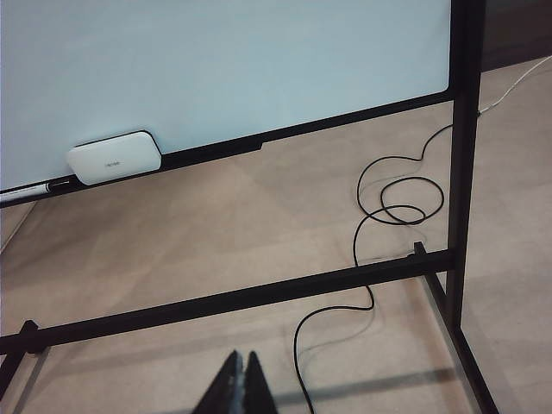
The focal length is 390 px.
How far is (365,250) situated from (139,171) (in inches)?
34.48

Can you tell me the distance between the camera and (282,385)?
1.00 metres

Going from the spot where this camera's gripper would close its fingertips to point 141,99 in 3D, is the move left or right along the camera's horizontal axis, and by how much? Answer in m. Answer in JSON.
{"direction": "left", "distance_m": 0.185}

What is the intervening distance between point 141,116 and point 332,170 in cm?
119.9

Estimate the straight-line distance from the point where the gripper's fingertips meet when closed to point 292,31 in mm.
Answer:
477

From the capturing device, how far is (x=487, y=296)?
1.05 meters

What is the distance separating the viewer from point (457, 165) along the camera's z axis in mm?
637

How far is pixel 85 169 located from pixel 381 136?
145.1 centimetres

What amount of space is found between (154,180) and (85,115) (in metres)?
1.49

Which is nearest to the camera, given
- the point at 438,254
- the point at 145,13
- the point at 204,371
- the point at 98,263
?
the point at 145,13

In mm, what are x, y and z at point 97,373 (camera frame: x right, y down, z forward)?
(-547, 497, 1172)

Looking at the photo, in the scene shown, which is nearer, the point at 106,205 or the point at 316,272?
the point at 316,272

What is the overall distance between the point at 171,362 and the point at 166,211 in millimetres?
776

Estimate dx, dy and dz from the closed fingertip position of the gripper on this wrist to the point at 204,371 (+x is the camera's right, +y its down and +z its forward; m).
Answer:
(-0.201, 0.419, 0.989)

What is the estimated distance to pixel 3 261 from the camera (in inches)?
69.54

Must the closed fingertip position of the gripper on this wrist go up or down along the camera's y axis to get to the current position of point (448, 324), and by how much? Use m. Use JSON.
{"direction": "down", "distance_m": 0.240}

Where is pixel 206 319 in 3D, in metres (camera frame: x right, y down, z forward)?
(-0.232, 0.355, 1.225)

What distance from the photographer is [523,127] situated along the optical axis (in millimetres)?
1582

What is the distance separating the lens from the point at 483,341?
961 mm

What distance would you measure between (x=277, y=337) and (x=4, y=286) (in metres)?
1.24

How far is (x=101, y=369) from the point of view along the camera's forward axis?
3.857 ft

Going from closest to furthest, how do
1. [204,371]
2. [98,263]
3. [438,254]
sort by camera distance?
[438,254], [204,371], [98,263]

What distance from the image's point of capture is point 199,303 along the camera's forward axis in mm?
828

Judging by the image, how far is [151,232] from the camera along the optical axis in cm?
165.8

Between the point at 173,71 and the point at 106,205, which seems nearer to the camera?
the point at 173,71

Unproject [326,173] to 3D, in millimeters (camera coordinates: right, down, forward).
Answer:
(195, -137, 1676)
